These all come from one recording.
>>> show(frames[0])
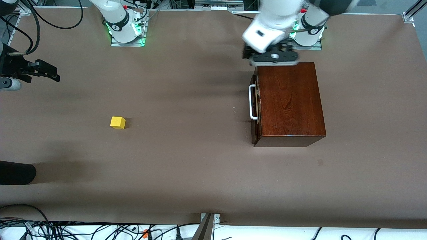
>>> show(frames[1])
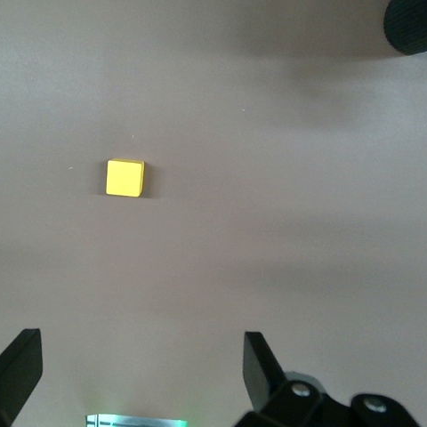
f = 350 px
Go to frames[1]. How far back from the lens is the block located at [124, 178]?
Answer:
50.2 centimetres.
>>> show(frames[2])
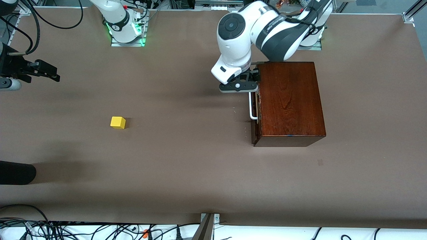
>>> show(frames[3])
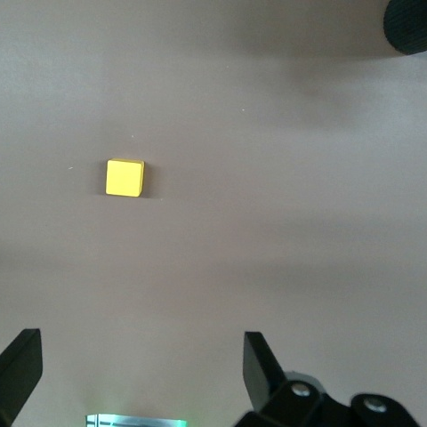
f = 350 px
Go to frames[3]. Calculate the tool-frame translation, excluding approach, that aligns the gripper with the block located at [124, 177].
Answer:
5.1 centimetres to the left / 7.4 centimetres up.
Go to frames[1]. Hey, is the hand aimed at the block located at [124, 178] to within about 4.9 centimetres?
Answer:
No.
